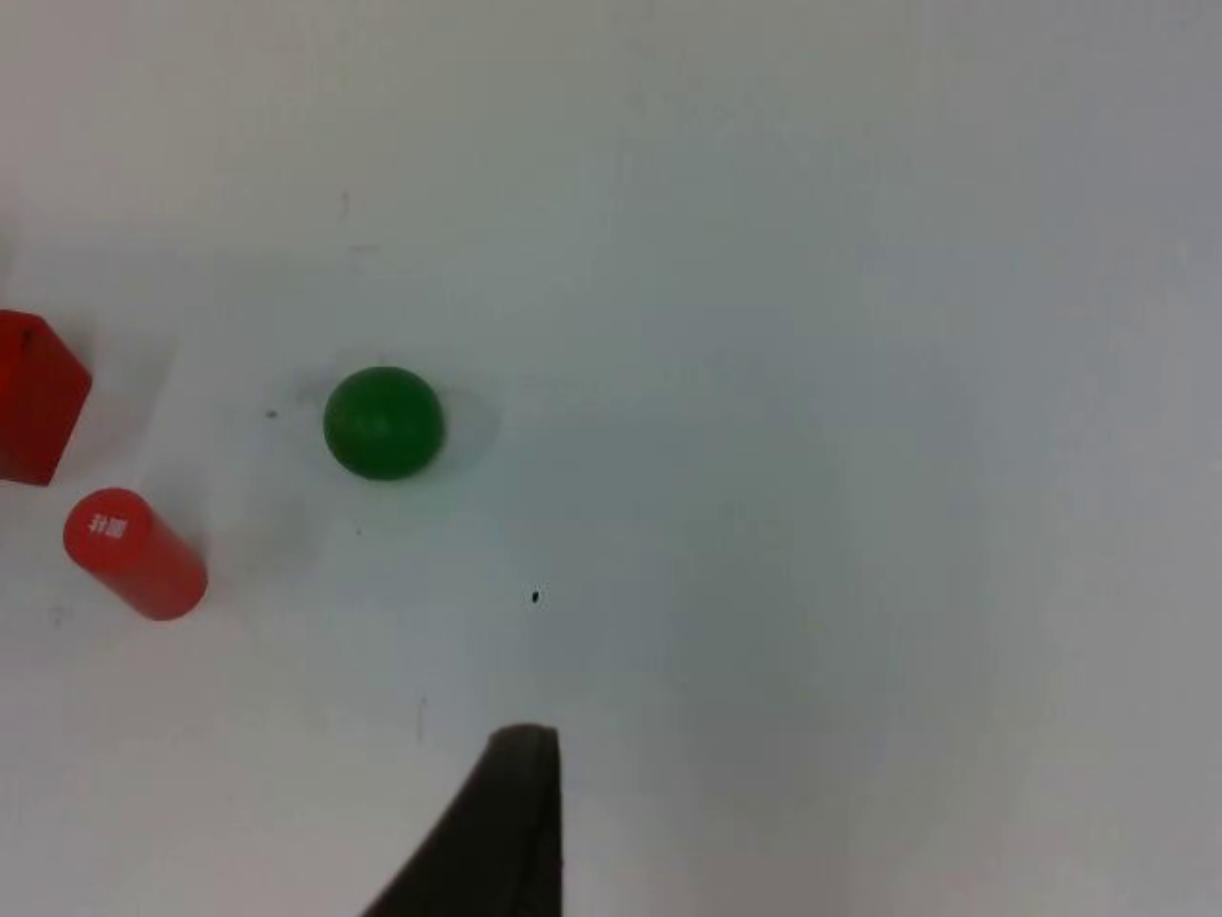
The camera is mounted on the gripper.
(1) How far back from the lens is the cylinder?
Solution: 0.384 m.
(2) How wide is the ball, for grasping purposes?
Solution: 0.045 m.
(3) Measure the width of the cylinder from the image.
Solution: 0.027 m.
